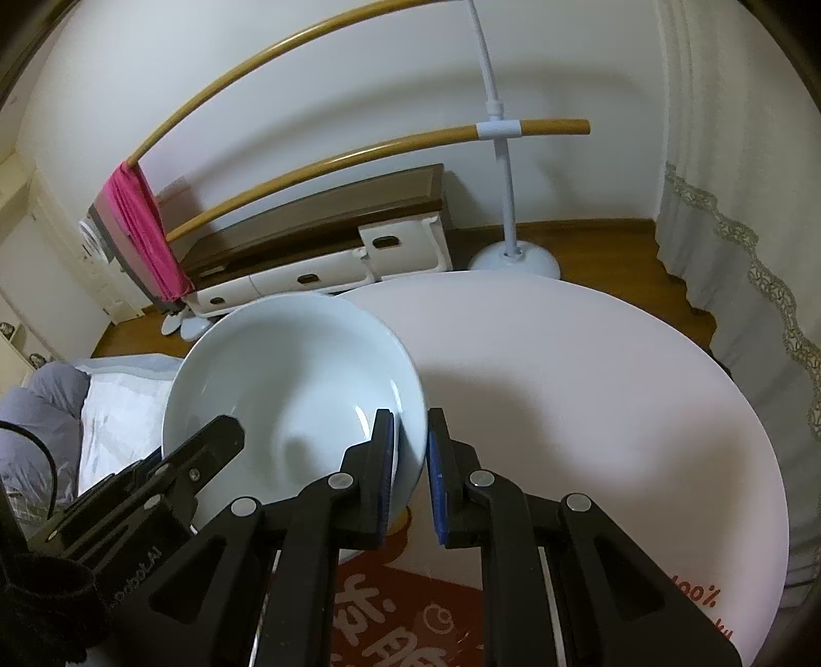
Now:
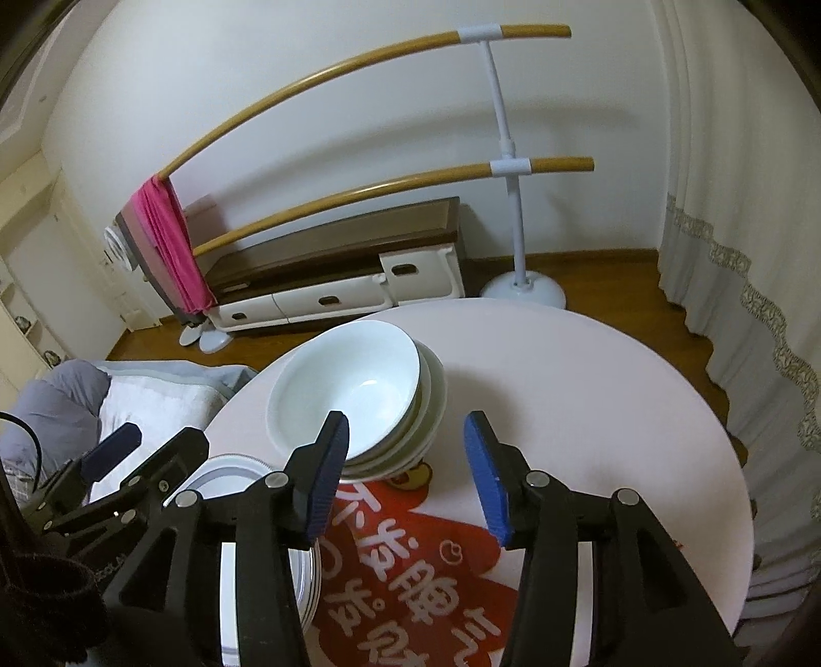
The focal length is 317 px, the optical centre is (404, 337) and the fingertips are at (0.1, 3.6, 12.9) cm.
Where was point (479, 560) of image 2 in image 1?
[474, 628]
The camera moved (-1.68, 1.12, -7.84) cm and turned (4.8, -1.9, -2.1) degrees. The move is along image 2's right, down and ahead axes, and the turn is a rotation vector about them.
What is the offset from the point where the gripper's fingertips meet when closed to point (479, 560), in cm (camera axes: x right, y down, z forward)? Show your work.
Same point in image 1: (474, 628)
Lens distortion: too large to triangulate
Estimated depth ~ 17.5 cm
Right of the camera ~ 5.2 cm
Down from the camera ~ 15.4 cm
From the fingertips = (right, down, depth) - fingertips = (5.2, 15.4, 17.5) - (0.1, 3.6, 12.9) = (5.1, 11.8, 4.6) cm
Between the fingers? no
